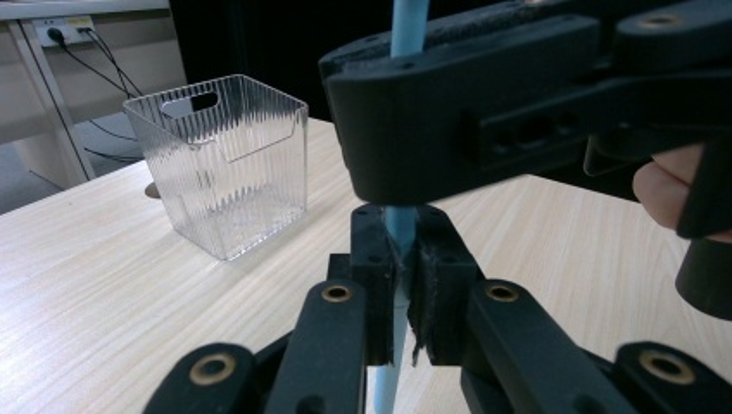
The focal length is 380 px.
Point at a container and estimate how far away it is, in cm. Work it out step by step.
Position in the image: (220, 128)
Endpoints: (204, 82), (268, 236)
Size in pixels = sqrt((268 - 204)^2 + (236 - 82)^2) = 167 px
Actual size ≈ 14.5 cm
Depth = focal length * actual size / size in pixels = 380 * 14.5 / 167 = 33.0 cm
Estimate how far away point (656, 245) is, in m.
0.338
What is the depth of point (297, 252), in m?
0.315
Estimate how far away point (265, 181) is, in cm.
29.7
